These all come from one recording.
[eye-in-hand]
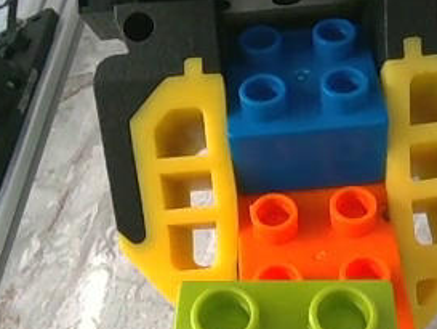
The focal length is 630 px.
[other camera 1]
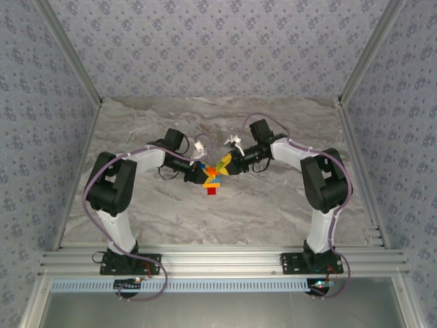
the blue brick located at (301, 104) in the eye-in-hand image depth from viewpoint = 12.5 cm
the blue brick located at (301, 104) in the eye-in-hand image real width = 3.0 cm
